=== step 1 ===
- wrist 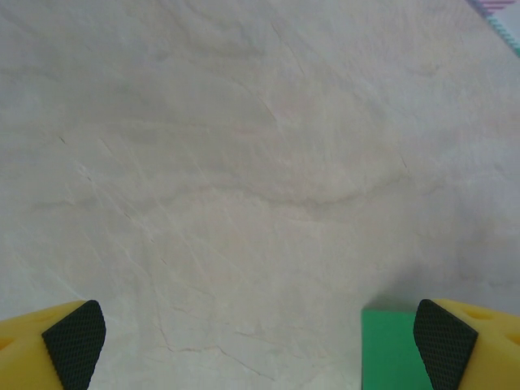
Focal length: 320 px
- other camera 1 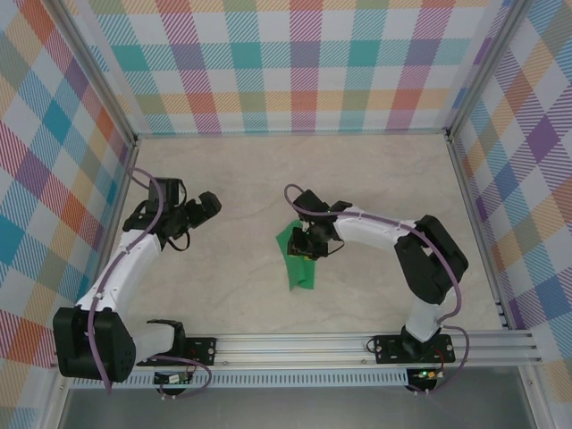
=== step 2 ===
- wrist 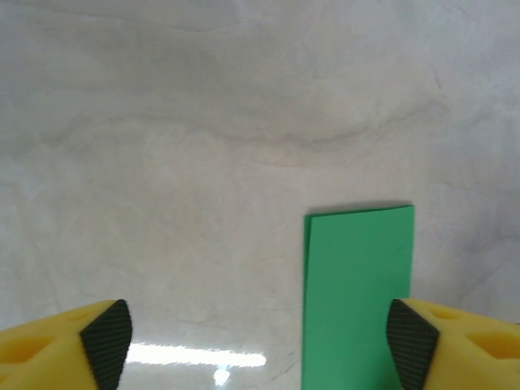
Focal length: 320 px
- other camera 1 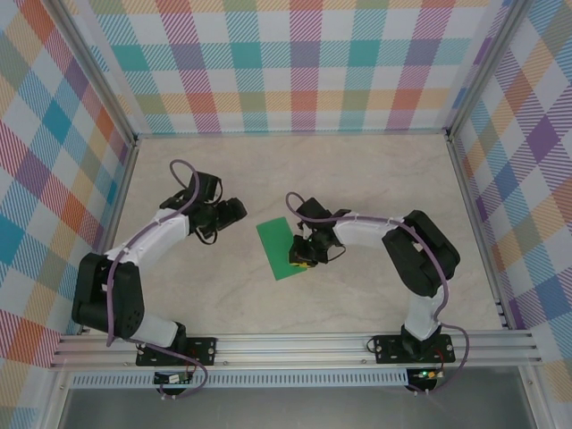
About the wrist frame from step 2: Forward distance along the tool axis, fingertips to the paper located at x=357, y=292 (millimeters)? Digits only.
106
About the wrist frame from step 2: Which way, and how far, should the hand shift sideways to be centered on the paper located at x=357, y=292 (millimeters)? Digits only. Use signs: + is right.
+73
